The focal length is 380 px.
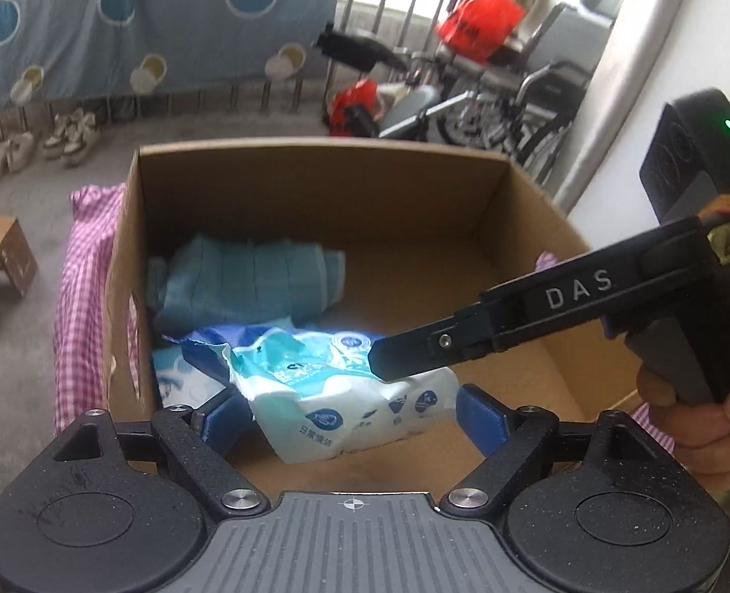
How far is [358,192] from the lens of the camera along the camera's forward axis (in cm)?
33.9

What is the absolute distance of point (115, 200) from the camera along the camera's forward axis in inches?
13.21

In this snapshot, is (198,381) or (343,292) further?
(343,292)

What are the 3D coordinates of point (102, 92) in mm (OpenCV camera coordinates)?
(-1034, -816, 1096)

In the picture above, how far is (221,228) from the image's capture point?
31.0 cm

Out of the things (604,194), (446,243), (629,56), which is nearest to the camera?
(446,243)

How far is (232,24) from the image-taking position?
3.720 feet

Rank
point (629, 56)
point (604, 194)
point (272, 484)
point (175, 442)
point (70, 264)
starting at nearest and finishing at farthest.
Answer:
point (175, 442)
point (272, 484)
point (70, 264)
point (629, 56)
point (604, 194)

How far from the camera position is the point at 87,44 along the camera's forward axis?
2.974 feet

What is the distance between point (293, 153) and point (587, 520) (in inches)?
11.68

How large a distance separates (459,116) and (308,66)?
2.532 feet

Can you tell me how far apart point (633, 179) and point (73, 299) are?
3.752ft

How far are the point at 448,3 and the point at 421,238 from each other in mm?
1579

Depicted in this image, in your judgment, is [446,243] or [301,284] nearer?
[301,284]

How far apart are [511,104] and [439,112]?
0.830 ft

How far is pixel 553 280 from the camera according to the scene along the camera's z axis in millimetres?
100

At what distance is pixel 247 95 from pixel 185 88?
0.290 metres

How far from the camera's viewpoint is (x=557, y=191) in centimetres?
105.2

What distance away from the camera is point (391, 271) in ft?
1.211

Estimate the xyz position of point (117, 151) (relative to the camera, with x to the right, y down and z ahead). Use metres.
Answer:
(-0.919, -0.543, 1.140)

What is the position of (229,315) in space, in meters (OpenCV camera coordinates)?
(-0.098, 0.014, 0.267)

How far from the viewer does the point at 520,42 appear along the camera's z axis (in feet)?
4.213
